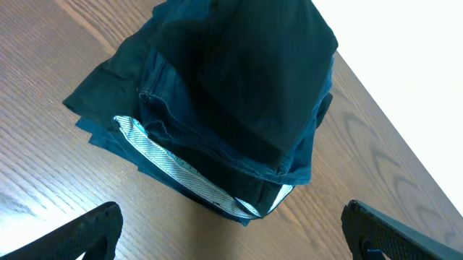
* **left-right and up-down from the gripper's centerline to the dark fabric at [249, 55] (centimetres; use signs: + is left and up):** (-1.7, 3.6)
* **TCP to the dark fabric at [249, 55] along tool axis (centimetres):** 17.6
